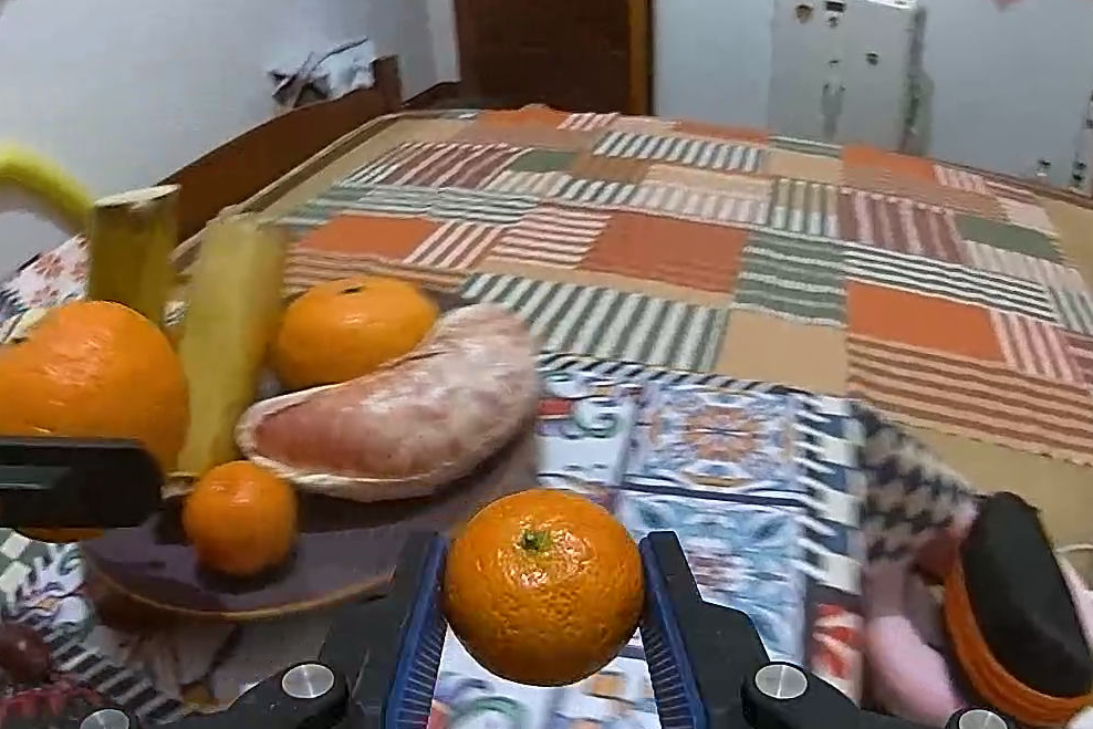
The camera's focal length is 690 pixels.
- Rotate the picture 90 degrees clockwise. Does the peeled pomelo segment end up above or below the small dark red fruit @ (23, 654)?
- Below.
- If the picture stays fixed, which way must the frame move to put the dark fruit plate @ (290, 589) in the centre, right or left?
- Left.
- Is there more horizontal room between the dark fruit plate @ (290, 589) and the right edge of the photo than between it and the left edge?
- Yes.
- If the image were rotated 90 degrees counterclockwise, would the peeled pomelo segment be above or below the small dark red fruit @ (23, 654)?
- Above.
